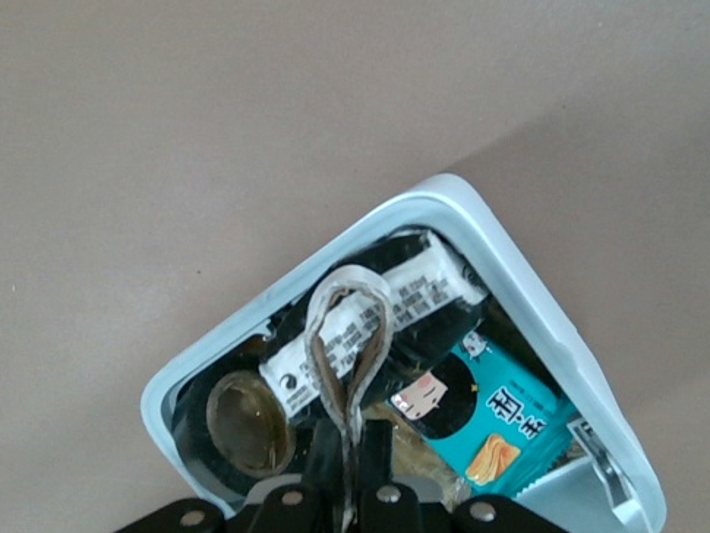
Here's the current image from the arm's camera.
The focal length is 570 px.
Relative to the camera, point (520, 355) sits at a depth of 0.198 meters.
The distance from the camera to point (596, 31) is 0.260 meters.
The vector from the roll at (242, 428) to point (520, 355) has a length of 0.107 meters.
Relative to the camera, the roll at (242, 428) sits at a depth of 0.218 meters.
